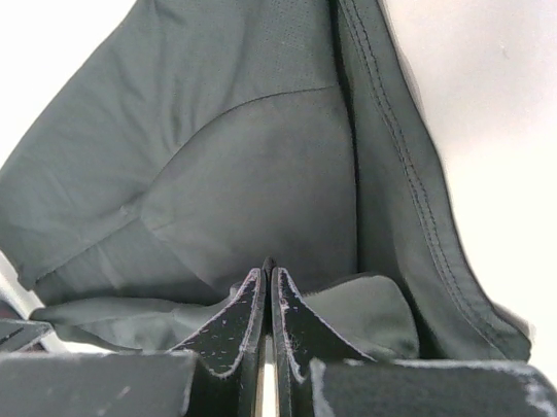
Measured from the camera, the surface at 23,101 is 33 cm away.
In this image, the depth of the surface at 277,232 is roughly 24 cm.
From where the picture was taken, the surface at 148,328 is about 38 cm away.
